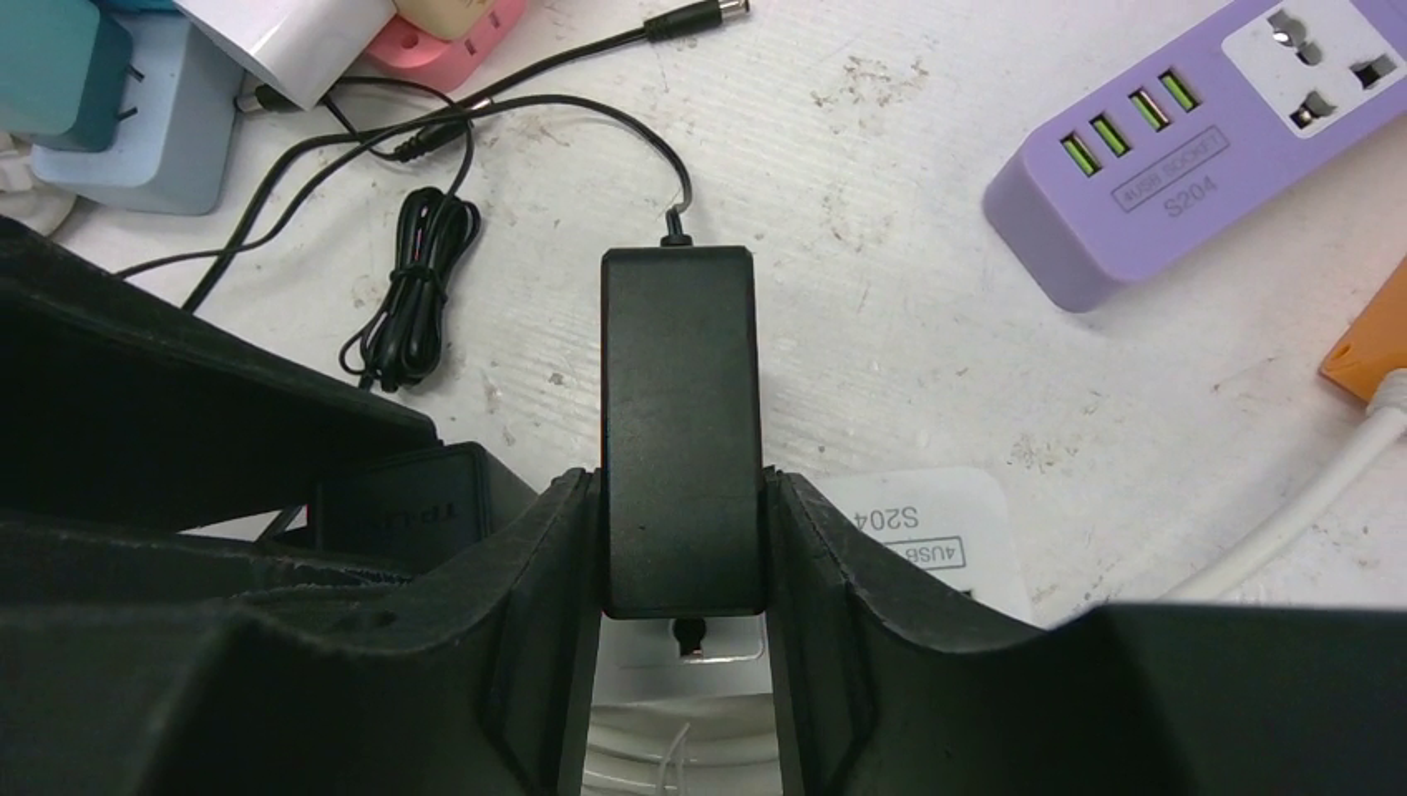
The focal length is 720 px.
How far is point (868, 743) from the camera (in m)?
0.064
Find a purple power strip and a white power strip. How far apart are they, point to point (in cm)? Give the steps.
Purple power strip: at (1248, 103), depth ≈ 18.5 cm
White power strip: at (929, 513), depth ≈ 19.4 cm
Gap across the image ≈ 13.5 cm
Depth gap = 19.4 - 18.5 = 0.9 cm
Distance = sqrt(gap across the image^2 + depth gap^2) = sqrt(13.5^2 + 0.9^2) = 13.5 cm
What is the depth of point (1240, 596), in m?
0.191
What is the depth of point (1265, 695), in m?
0.031
